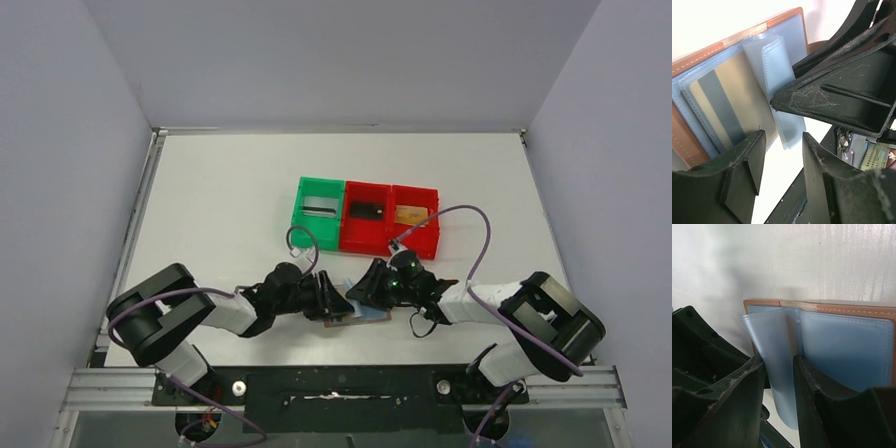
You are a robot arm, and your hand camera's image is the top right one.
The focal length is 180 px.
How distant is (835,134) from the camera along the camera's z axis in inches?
13.94

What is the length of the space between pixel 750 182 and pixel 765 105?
3.09 inches

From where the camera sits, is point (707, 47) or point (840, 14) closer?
point (707, 47)

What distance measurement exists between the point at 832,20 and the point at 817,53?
13.3cm

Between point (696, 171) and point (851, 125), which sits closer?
point (696, 171)

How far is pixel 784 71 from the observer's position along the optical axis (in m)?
0.13

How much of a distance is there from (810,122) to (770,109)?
4.22 inches

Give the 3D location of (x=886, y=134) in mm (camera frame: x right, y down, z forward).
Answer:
(202, 45, 352)

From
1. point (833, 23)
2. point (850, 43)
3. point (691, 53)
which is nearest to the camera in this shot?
point (691, 53)

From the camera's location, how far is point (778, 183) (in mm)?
215

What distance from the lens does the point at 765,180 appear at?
19.0cm

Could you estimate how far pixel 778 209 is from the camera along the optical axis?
22.8 centimetres

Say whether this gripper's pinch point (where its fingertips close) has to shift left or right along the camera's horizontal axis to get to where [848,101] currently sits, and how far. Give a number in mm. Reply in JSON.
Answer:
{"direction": "right", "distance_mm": 47}

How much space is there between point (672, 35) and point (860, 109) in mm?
126

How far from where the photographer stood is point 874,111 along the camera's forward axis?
131 millimetres

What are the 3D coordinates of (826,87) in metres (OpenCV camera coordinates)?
(0.029, -0.017, 0.125)

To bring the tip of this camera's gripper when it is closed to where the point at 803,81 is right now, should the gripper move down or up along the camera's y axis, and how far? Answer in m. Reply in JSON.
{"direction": "up", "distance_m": 0.038}

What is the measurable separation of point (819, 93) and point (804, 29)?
0.10 metres

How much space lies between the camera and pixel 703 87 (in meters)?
0.11

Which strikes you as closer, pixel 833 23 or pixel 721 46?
pixel 721 46

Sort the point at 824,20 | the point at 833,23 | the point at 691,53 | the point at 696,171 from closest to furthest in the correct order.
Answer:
1. the point at 696,171
2. the point at 691,53
3. the point at 824,20
4. the point at 833,23

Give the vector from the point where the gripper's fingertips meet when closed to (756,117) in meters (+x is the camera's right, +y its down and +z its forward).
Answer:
(-0.022, -0.013, 0.004)

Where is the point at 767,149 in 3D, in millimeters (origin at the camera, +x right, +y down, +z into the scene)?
(-16, 36, 177)

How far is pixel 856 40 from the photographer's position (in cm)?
12.3

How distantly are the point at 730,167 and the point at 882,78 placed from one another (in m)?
0.11

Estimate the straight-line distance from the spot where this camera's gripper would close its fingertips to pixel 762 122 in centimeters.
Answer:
2.3

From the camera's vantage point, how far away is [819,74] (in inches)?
4.75
